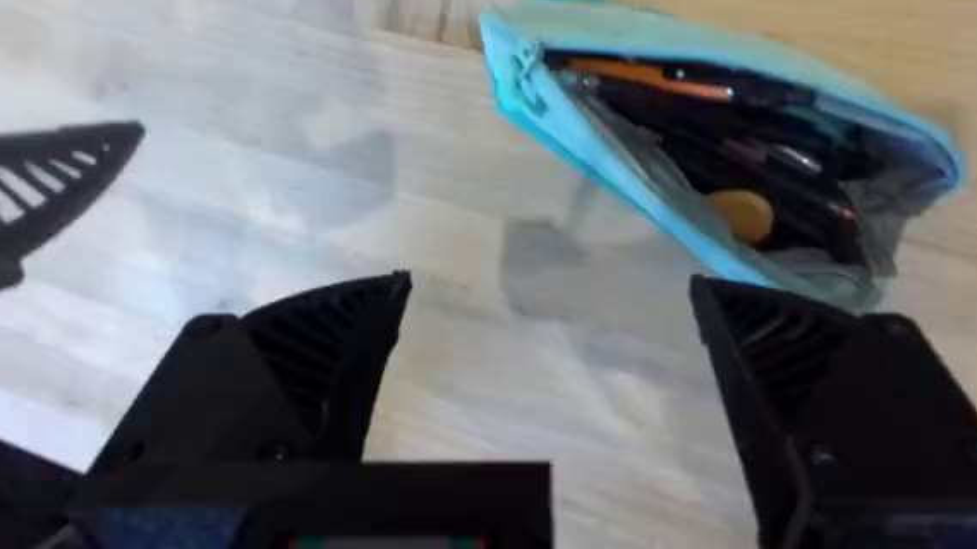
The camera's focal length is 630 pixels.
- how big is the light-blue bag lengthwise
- That's around 22.1 cm.
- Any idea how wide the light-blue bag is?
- Best guess: 8.5 cm.
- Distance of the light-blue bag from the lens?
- It's about 28.4 cm away.
